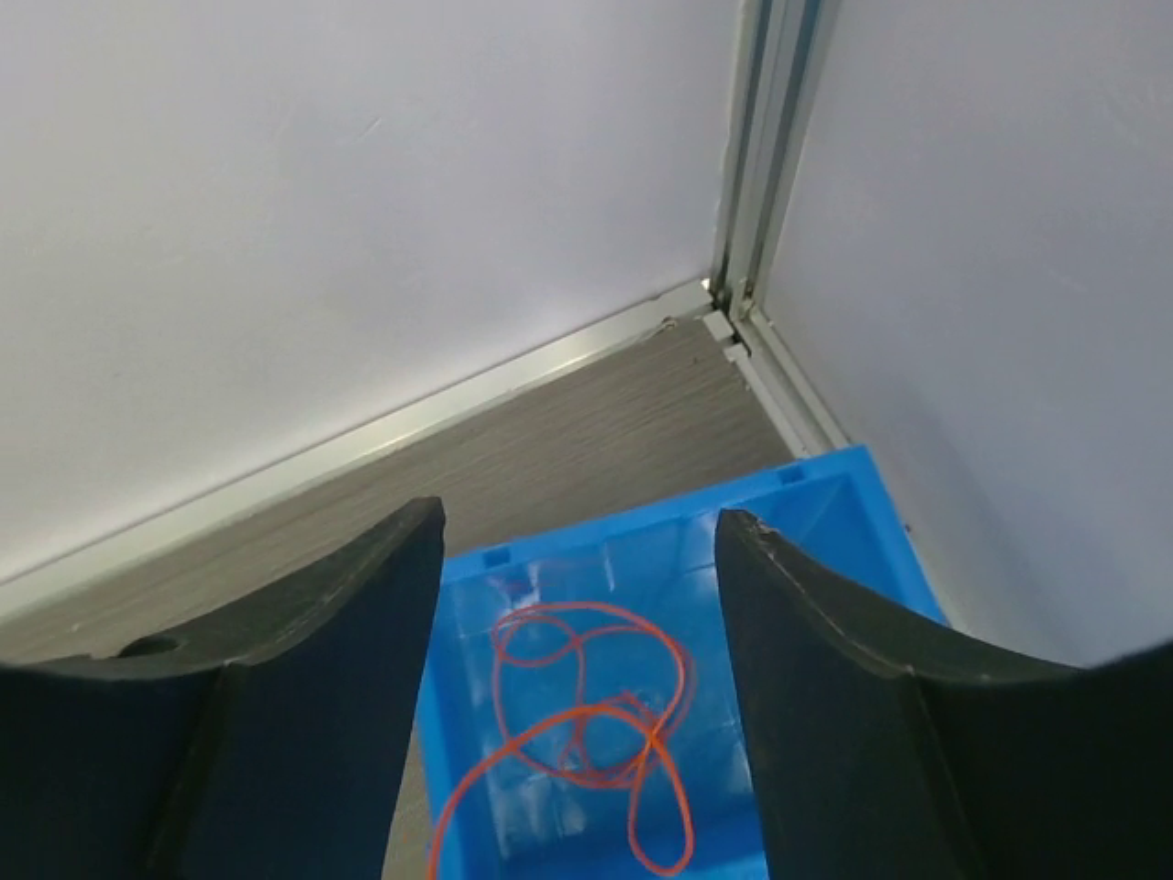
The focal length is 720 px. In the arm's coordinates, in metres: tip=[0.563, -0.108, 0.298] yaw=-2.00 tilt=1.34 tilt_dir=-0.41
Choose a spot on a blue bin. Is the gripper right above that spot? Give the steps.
Blue bin: at (807, 530)
Going straight down, the gripper lands at: (631, 692)
Error right in the image ≈ 0.098 m
Error up in the image ≈ 0.078 m
Image right, in the arm's axes = (cos(yaw), sin(yaw)) = (cos(-2.00), sin(-2.00)) = (-0.416, -0.909)
Image up, in the arm's axes = (-sin(yaw), cos(yaw)) = (0.909, -0.416)
Move = error right * image right + error up * image up = 0.098 * (-0.416, -0.909) + 0.078 * (0.909, -0.416) = (0.030, -0.122) m
Target = tip + move = (0.563, -0.108) + (0.030, -0.122) = (0.593, -0.230) m
Length of the move = sqrt(0.030^2 + (-0.122)^2) = 0.126 m
Lined up (within 0.02 m)? 0.126 >= 0.02, so no
